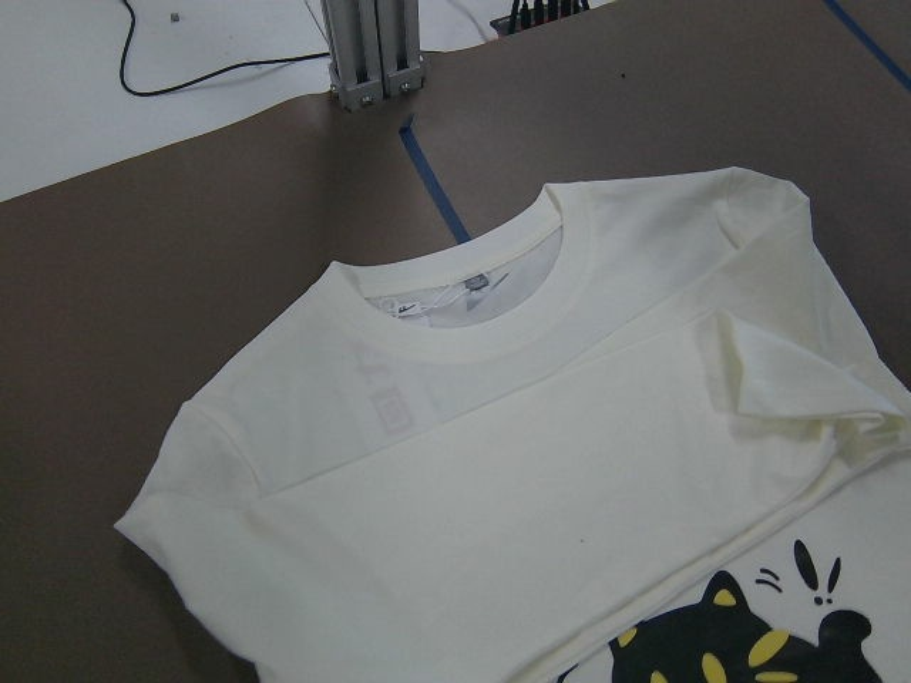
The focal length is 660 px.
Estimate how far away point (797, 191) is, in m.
0.485
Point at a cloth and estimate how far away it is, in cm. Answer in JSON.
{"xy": [501, 440], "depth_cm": 40.5}
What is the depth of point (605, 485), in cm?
39.3
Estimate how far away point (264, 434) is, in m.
0.404
